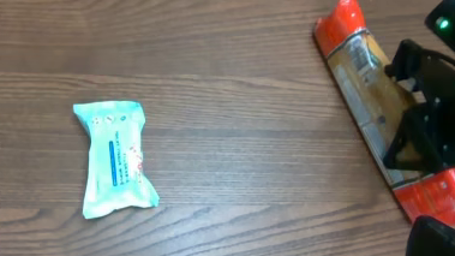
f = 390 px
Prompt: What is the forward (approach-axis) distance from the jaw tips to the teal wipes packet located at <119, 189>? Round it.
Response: Approx. 25 cm.

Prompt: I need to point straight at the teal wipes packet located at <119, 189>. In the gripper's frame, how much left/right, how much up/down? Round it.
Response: Left: 8 cm, down: 19 cm.

